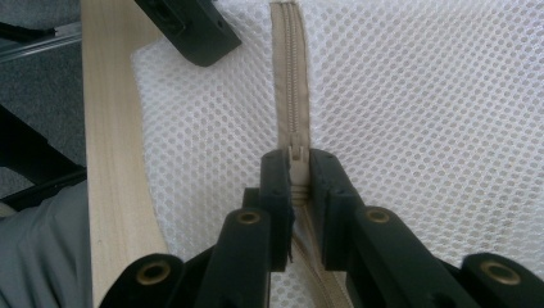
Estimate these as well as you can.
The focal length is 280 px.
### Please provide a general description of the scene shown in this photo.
A black gripper is positioned over a beige zipper that lies on white mesh fabric. The fabric rests on a light wood-coloured surface, and a grey floor is visible at the left. Part of a person's grey clothing can be seen in the lower left corner.

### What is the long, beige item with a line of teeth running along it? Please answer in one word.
Zipper

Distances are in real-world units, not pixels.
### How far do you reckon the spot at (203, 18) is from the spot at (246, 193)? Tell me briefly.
Estimated: 7.4 cm.

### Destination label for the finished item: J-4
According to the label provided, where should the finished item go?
The finished item should go to J-4.

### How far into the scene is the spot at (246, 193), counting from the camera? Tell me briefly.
7.9 cm, roughly.

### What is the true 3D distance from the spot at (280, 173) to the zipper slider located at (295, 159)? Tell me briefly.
~1.7 cm

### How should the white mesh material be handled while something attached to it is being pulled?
Hold it flat and taut.

